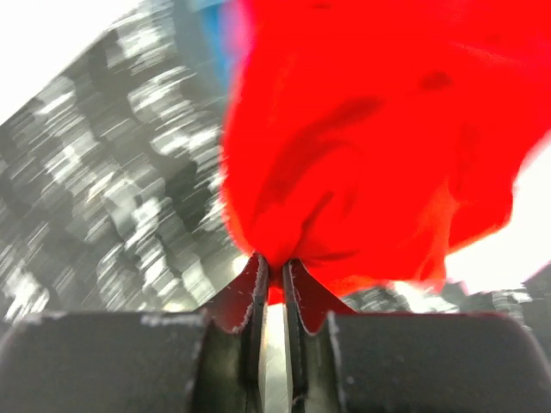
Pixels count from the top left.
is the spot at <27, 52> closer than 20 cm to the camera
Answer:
no
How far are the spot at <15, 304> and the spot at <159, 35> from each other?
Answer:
Roughly 40.3 cm.
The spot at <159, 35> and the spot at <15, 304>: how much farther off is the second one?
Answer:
Something like 10.4 cm.
